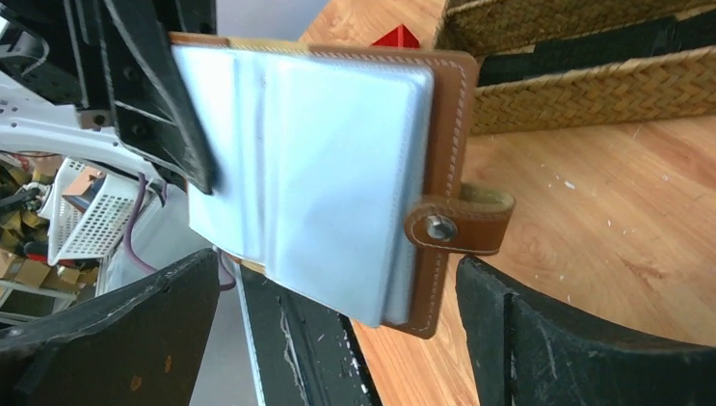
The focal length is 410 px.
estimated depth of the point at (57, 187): 100.5 centimeters
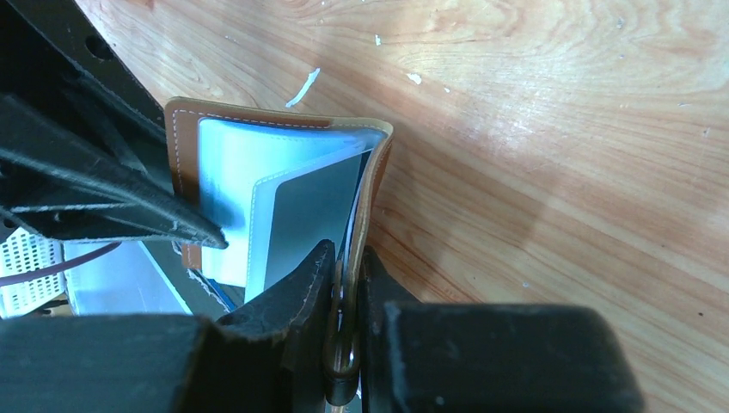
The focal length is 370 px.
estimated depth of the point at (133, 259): 44.1 centimeters
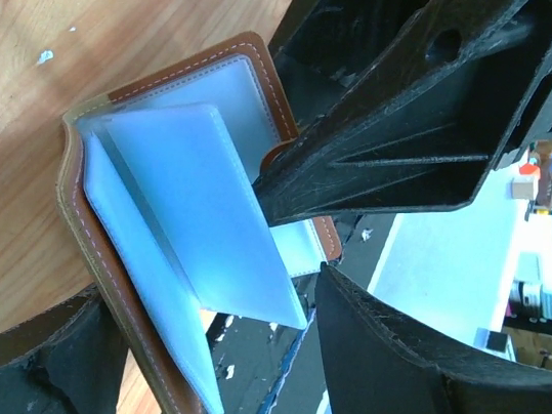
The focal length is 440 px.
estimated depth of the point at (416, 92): 11.9 centimeters
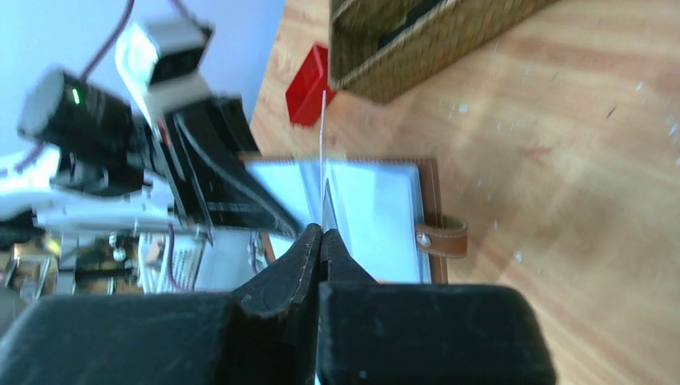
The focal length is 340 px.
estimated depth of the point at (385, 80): 32.1 centimeters
